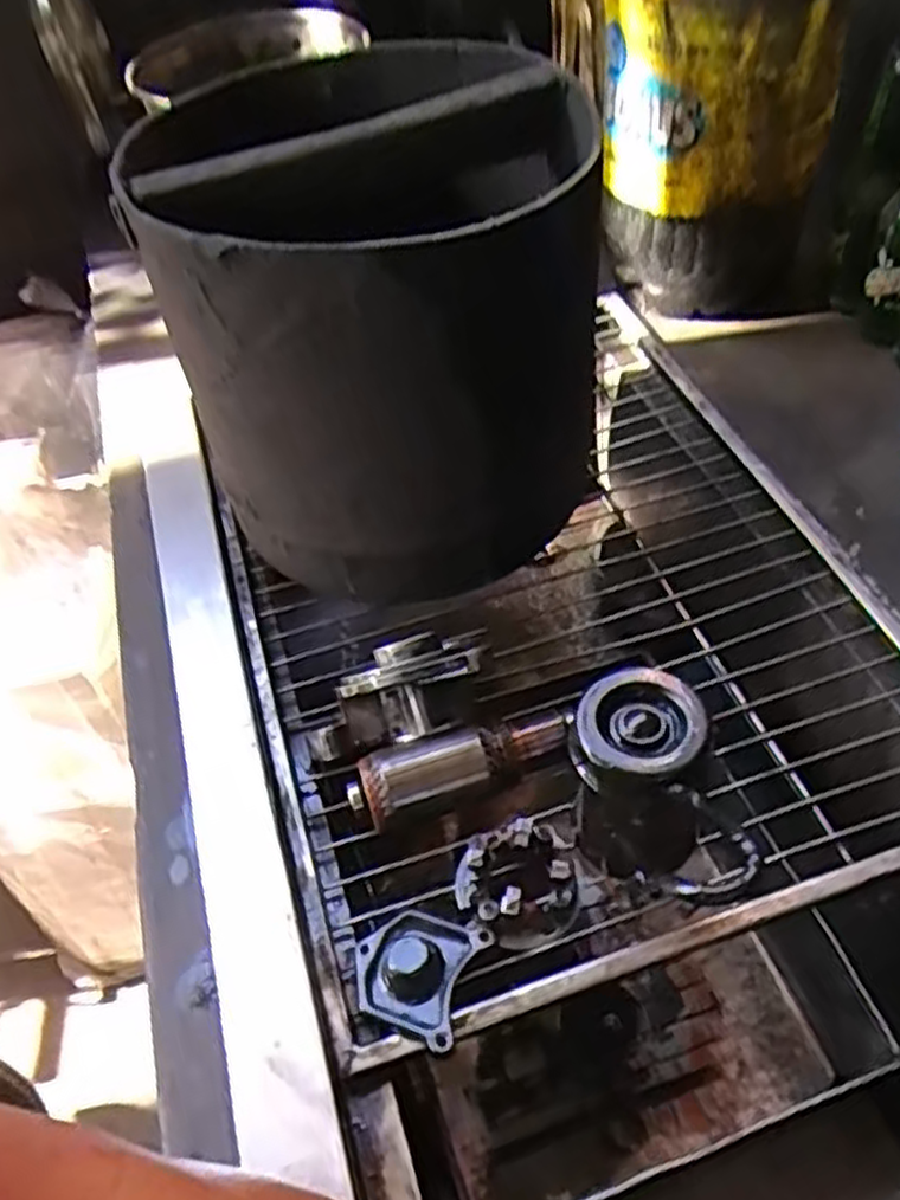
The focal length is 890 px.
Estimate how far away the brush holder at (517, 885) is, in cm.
50.7
